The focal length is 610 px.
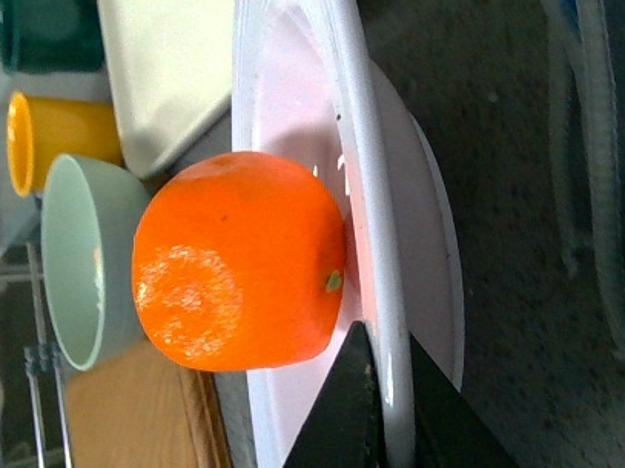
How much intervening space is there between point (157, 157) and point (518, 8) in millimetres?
266

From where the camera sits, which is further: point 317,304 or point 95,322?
point 95,322

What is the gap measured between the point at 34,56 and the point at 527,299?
1.376ft

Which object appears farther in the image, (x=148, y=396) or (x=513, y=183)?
(x=148, y=396)

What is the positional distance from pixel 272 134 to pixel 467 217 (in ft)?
0.253

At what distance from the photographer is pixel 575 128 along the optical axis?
0.161 m

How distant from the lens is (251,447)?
33.4 cm

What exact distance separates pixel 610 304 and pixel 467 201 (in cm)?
6.0

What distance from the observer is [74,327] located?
412 mm

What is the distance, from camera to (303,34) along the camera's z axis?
0.610ft

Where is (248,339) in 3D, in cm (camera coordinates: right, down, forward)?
(-1.6, 2.7, 15.8)

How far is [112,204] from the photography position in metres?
0.353

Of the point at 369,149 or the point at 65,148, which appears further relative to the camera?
the point at 65,148

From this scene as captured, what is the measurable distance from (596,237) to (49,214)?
1.225 ft

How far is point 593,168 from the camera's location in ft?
0.494

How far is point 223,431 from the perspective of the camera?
360 mm

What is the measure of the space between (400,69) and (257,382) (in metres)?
0.131

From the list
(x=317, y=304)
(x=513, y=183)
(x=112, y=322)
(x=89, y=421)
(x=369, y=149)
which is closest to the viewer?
(x=369, y=149)

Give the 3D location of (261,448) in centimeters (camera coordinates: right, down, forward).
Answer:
(-1.9, 8.1, 23.6)

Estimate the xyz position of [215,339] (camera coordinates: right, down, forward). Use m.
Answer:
(-0.025, 0.027, 0.157)

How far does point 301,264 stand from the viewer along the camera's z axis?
15.7cm

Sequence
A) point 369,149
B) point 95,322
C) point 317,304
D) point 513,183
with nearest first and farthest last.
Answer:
1. point 369,149
2. point 317,304
3. point 513,183
4. point 95,322

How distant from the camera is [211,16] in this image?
0.328 metres
